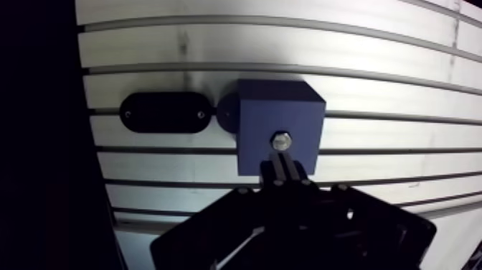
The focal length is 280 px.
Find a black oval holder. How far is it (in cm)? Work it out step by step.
Location: (166, 112)
Edges: (119, 112), (215, 112)
Size in pixels = 215 − 119 = 96 px
Real size ≈ 10.8 cm
Distance from the camera = focal length × real size / size in pixels = 280 × 10.8 / 96 = 31.5 cm
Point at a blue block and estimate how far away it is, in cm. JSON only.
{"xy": [278, 133], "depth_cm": 23.6}
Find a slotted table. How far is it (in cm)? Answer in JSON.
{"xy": [402, 86], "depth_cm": 28.8}
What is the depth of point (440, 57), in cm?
26.9
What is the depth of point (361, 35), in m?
0.265
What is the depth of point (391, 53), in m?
0.271
